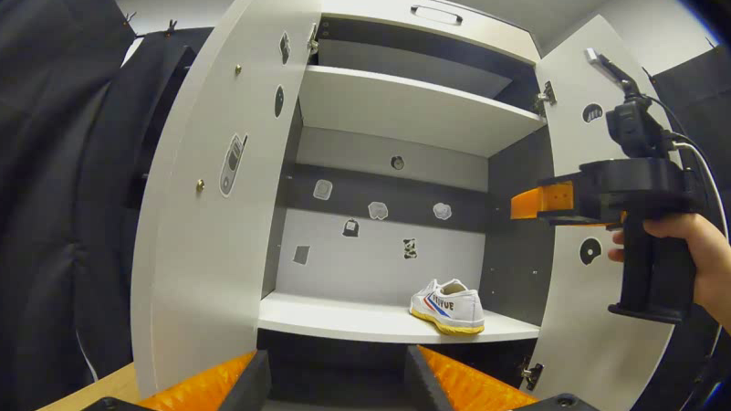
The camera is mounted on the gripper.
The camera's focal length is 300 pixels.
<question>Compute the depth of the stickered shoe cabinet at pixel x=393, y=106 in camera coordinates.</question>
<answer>roughly 0.561 m</answer>
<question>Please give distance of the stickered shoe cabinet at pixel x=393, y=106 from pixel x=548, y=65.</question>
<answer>roughly 0.374 m</answer>
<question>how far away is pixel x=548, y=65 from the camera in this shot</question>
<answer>roughly 0.473 m</answer>
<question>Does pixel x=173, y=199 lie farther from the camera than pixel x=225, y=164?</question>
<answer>no</answer>
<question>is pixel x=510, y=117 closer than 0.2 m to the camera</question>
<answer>no</answer>
